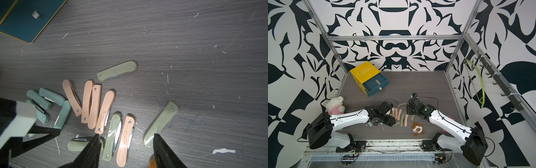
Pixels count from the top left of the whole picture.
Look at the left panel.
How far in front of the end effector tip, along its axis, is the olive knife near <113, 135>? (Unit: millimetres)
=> It's 81 mm.
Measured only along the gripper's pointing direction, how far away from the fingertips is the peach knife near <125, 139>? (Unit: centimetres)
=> Still 6.9 cm.
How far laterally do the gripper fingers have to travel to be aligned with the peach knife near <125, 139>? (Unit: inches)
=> 0.4 in to the left to line up with the peach knife near <125, 139>.
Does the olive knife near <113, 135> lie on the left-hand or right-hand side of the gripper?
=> Left, as far as I can tell.
